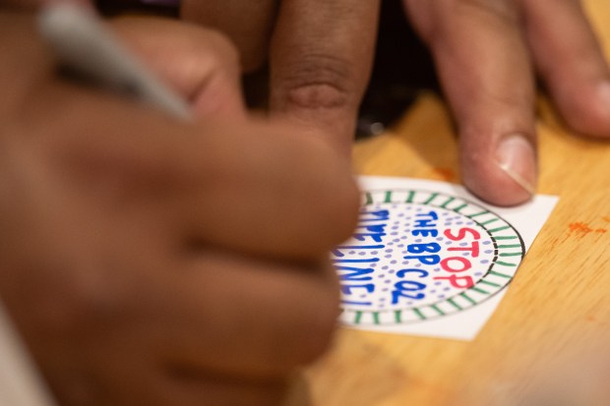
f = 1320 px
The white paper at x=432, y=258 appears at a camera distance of 298 mm.
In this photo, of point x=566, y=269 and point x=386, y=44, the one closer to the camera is point x=566, y=269.
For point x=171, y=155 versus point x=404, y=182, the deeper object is point x=404, y=182.
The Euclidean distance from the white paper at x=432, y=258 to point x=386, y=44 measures 118 mm.
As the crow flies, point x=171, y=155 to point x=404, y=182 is 129 mm.
